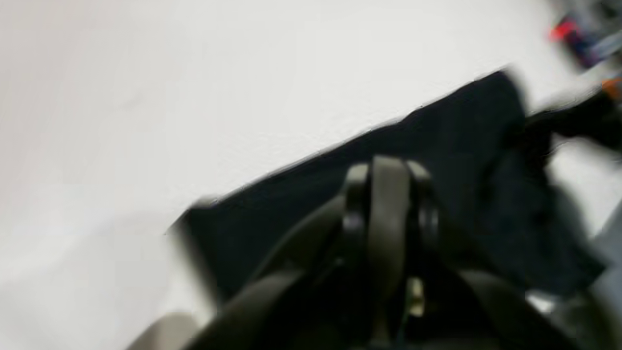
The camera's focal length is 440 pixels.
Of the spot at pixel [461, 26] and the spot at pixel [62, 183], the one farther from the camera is the spot at pixel [461, 26].
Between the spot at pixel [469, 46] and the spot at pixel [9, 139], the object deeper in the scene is the spot at pixel [469, 46].
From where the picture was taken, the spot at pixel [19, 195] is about 22.8 centimetres away.
